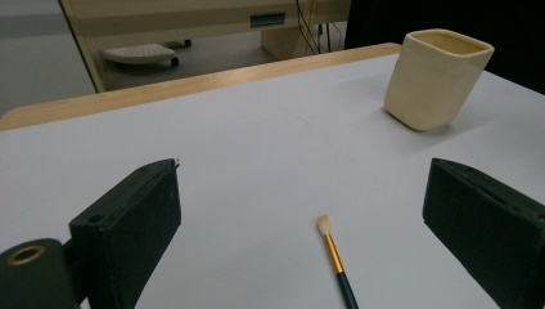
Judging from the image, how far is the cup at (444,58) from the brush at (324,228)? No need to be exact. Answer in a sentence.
The distance is about 23 cm.
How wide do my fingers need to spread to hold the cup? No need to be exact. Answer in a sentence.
My estimate is 10 cm.
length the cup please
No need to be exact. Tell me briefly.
Probably 14 cm.
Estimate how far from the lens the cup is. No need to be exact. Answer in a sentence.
That's 31 cm.
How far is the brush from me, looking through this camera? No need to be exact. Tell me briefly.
Depth: 25 cm.
